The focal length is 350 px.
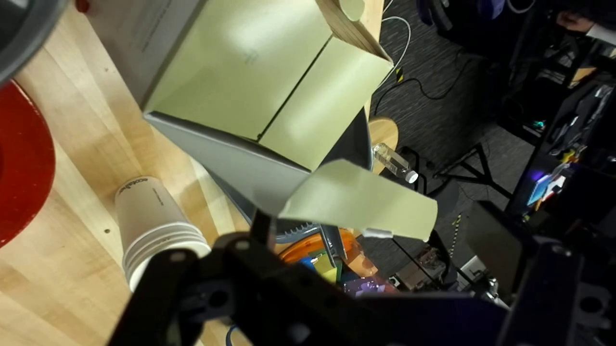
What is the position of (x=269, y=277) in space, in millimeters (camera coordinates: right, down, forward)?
(-10, 27, 92)

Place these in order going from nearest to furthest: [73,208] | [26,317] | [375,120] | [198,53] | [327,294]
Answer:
1. [327,294]
2. [198,53]
3. [73,208]
4. [26,317]
5. [375,120]

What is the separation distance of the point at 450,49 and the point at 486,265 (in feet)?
7.811

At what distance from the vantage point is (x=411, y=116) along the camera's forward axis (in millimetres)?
2449

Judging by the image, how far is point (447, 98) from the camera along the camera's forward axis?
101.27 inches

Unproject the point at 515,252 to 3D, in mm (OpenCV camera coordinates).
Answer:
(73, 28, 125)

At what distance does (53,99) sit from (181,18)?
19.5cm

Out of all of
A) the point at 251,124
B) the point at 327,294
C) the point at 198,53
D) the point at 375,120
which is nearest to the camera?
the point at 327,294

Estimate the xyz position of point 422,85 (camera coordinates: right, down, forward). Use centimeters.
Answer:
(74.0, -57.1, 229.4)

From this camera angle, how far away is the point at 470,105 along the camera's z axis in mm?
2837

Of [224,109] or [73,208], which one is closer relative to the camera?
[224,109]

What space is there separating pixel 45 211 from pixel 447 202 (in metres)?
2.719

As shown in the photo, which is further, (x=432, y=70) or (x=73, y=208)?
(x=432, y=70)

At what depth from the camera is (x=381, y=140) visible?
122.5 centimetres

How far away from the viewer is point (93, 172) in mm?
361

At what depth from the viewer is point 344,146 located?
1.837 ft

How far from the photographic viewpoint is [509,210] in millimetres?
2710

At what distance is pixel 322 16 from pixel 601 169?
336.6cm

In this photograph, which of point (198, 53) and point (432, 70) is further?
point (432, 70)

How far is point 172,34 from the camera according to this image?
18.0 cm

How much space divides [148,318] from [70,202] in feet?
1.160

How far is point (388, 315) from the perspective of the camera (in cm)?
8.4

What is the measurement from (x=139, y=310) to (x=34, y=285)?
0.434 m
